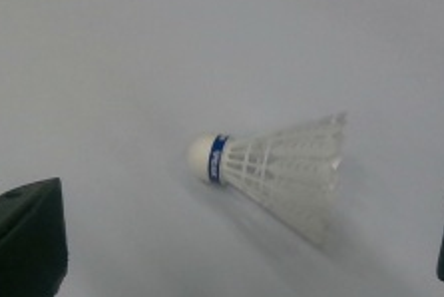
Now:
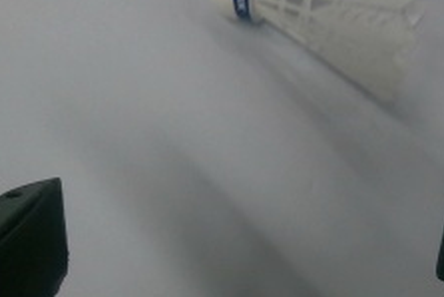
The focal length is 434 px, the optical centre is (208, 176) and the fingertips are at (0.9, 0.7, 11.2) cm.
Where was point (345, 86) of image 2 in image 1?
[287, 231]
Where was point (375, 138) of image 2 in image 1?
[311, 270]
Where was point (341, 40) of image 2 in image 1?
[285, 201]
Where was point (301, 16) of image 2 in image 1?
[257, 184]
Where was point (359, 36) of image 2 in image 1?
[297, 200]
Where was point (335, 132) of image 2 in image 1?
[282, 266]
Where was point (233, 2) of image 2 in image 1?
[208, 171]
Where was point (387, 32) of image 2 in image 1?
[316, 199]
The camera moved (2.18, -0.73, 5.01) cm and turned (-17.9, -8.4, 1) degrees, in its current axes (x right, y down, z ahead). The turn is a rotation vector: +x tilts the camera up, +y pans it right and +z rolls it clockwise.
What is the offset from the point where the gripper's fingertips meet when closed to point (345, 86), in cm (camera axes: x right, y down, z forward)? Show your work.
Same point in image 1: (287, 231)
Lens distortion: small, but the parallax is too slight for a reliable depth
Estimated depth ~ 17.0 cm
Right of the camera = (x - centre x) * depth / focal length = (345 - 208) * 17.0 / 434 = 5.4 cm
Down from the camera = (y - centre y) * depth / focal length = (86 - 176) * 17.0 / 434 = -3.5 cm
From the fingertips = (right, down, depth) - fingertips = (5.4, -3.5, 17.0) - (0.9, 0.7, 11.2) = (4.5, -4.2, 5.8) cm
Is that point where the fingertips would close? no
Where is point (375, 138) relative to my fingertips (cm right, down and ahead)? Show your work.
Same point in image 1: (311, 270)
Lens distortion: small
Corrected for the turn = (311, 270) rotated by (17.9, 8.4, -1) degrees = (380, 131)
Parallax in y = 131 - 138 = -7 px, too small to triangulate
Estimated depth ~ 16.6 cm
Right of the camera = (x - centre x) * depth / focal length = (375 - 208) * 16.6 / 434 = 6.4 cm
Down from the camera = (y - centre y) * depth / focal length = (138 - 176) * 16.6 / 434 = -1.5 cm
From the fingertips = (right, down, depth) - fingertips = (6.4, -1.5, 16.6) - (0.9, 0.7, 11.2) = (5.5, -2.2, 5.4) cm
Is that point where the fingertips would close? no
